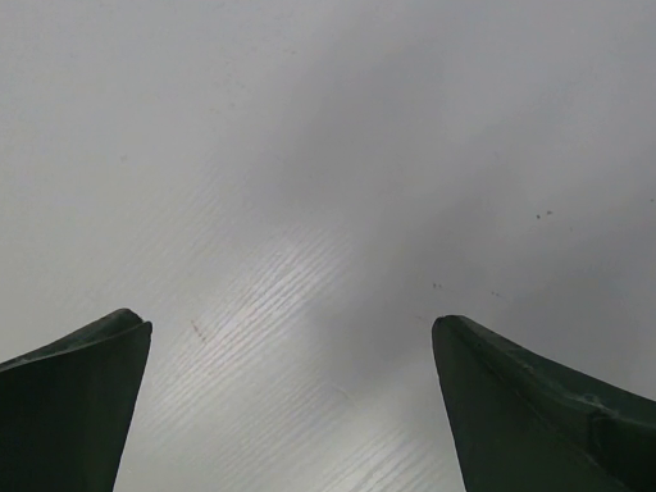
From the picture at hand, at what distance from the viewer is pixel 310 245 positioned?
0.924 feet

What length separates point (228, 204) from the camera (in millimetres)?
290

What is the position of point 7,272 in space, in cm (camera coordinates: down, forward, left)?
(1.7, 30.5, 20.4)

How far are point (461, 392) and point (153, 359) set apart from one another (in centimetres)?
21.3

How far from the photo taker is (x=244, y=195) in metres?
0.289

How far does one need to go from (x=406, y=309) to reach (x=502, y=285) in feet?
0.168

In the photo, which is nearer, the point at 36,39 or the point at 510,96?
the point at 510,96

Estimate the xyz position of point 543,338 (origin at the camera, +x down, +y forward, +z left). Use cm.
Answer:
(4.8, 26.2, -11.0)

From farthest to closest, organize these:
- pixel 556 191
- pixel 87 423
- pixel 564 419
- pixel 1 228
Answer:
pixel 1 228
pixel 556 191
pixel 87 423
pixel 564 419

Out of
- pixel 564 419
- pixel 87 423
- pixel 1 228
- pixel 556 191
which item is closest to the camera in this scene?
pixel 564 419

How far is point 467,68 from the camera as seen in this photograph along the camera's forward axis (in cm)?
28.0

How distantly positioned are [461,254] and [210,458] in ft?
0.591

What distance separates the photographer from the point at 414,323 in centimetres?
27.1

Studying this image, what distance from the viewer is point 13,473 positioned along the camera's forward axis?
7.5cm

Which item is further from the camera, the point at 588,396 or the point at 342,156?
the point at 342,156

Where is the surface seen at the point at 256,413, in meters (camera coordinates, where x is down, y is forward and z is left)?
(0.094, 0.277, 0.040)

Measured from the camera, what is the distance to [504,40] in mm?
279

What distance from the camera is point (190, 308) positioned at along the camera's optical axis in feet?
0.943

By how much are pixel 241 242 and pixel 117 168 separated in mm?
92

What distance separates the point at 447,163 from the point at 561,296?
91 mm

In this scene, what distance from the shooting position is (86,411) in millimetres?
103

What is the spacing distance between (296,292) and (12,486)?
0.208m

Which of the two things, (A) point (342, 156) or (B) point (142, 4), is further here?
(B) point (142, 4)
